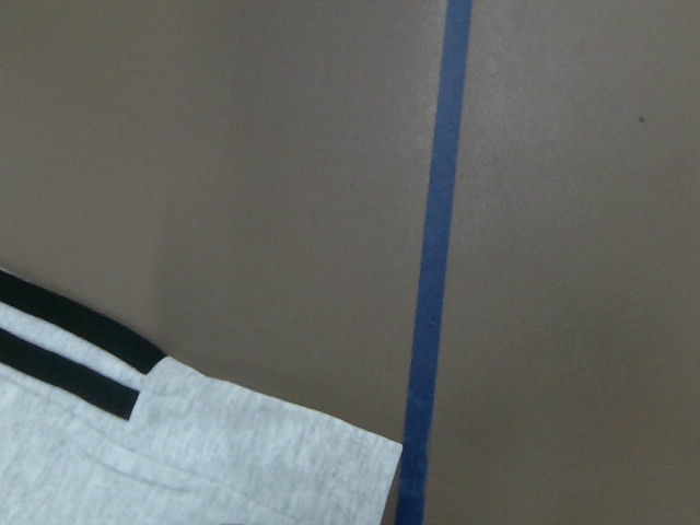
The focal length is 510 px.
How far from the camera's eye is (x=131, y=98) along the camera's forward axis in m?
0.213

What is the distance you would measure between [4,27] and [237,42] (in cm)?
10.6

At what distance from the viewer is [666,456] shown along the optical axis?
0.591 feet

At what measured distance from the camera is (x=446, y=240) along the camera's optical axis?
0.196 meters

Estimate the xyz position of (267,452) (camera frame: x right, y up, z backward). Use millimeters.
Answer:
(-31, -70, -186)

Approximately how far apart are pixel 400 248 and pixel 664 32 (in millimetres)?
138

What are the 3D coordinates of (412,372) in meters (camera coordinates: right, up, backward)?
(0.023, -0.042, -0.189)

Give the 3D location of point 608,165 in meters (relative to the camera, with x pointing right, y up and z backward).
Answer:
(0.100, 0.037, -0.196)

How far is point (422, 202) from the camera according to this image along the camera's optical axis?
0.199 meters

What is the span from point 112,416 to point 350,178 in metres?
0.129

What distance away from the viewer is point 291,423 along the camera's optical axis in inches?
7.37

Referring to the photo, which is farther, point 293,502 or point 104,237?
point 104,237

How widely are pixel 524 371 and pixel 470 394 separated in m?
0.022

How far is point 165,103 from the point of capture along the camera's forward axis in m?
0.211

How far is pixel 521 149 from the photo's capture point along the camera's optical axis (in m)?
0.199

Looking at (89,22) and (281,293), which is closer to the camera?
(281,293)

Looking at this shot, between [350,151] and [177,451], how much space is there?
0.433 feet

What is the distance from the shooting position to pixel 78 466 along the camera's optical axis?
189 mm

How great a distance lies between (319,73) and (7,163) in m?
0.137

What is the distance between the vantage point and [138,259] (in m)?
0.202
